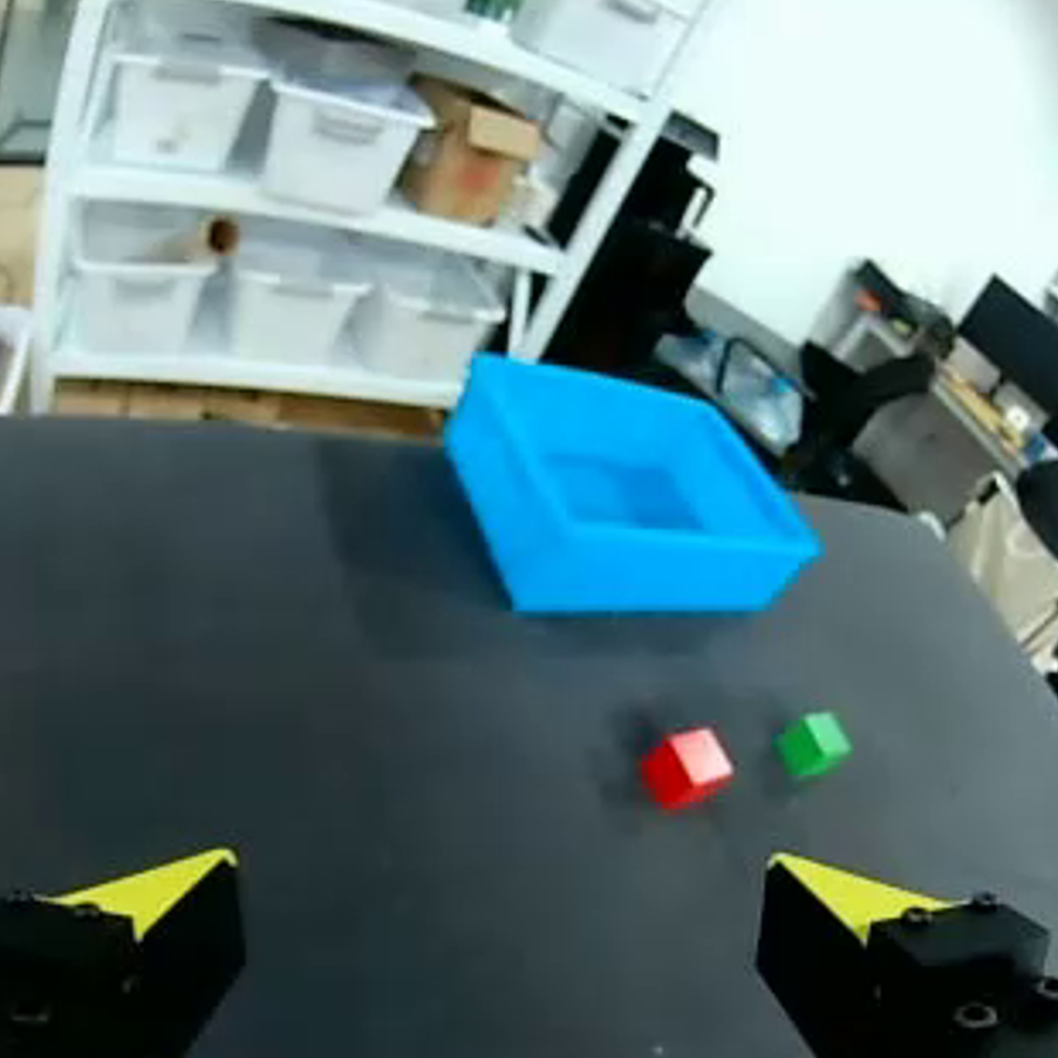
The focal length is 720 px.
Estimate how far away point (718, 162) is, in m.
1.751
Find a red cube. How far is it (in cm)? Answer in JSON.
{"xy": [684, 762], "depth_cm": 34.6}
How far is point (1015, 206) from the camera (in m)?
2.163
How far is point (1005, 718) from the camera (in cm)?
60.5
